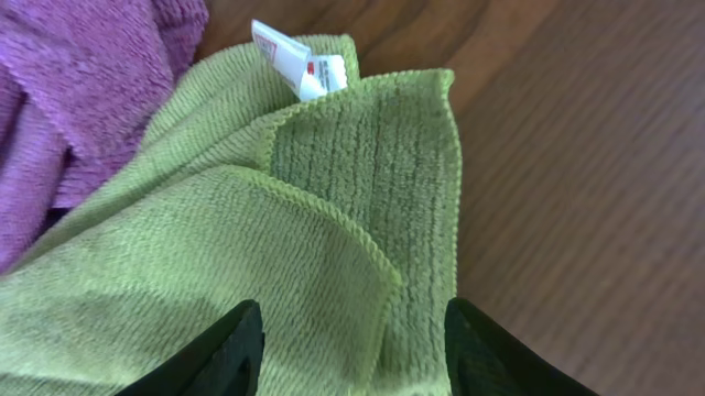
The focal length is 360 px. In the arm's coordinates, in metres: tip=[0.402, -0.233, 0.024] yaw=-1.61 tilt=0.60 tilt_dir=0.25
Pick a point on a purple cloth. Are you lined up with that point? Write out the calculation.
Purple cloth: at (96, 54)
Spot straight below the gripper: (354, 321)
Offset right in the image: about -0.087 m
Offset up in the image: about 0.085 m
Image right, in the arm's axes = (cos(yaw), sin(yaw)) = (cos(-1.61), sin(-1.61)) = (-0.039, -0.999)
Image up, in the arm's axes = (-sin(yaw), cos(yaw)) = (0.999, -0.039)
Move = offset right * image right + offset up * image up = -0.087 * (-0.039, -0.999) + 0.085 * (0.999, -0.039) = (0.088, 0.084) m
New position = tip + move = (0.402, -0.233) + (0.088, 0.084) = (0.490, -0.149) m
Distance to move = sqrt(0.088^2 + 0.084^2) = 0.122 m
Lined up (within 0.02 m)? 0.122 >= 0.02, so no
